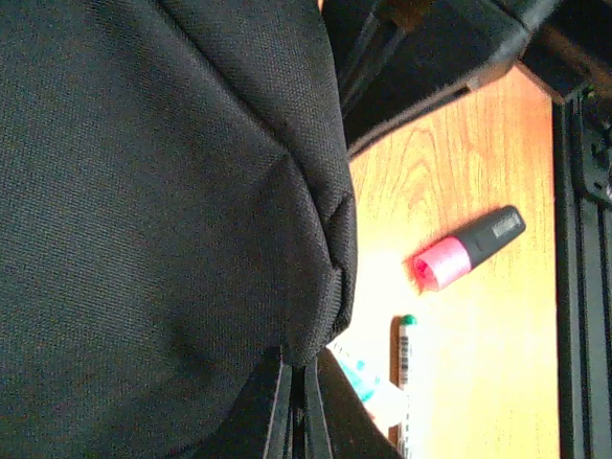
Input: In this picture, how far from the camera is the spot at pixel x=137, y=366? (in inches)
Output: about 4.9 in
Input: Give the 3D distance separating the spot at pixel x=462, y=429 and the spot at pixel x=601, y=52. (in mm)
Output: about 227 mm
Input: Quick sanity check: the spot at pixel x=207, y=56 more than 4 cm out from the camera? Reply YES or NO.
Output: YES
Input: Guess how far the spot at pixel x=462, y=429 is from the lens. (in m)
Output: about 0.256 m
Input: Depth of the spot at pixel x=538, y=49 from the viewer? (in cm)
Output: about 12.5 cm
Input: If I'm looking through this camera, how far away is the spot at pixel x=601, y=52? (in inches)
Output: about 4.3 in
